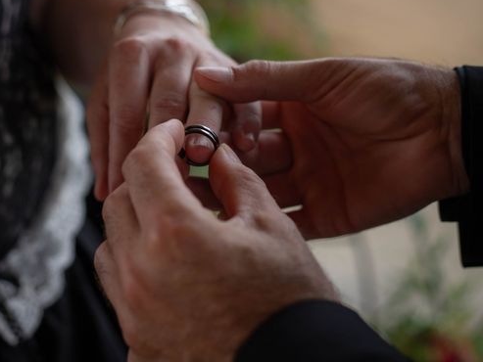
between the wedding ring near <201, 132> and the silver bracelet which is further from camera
silver bracelet
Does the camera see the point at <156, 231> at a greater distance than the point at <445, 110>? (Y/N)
N
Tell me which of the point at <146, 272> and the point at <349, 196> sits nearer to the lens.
point at <146, 272>
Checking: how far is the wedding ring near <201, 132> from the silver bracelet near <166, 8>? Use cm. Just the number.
13.2
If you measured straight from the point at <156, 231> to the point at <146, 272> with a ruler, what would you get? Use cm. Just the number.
2.0
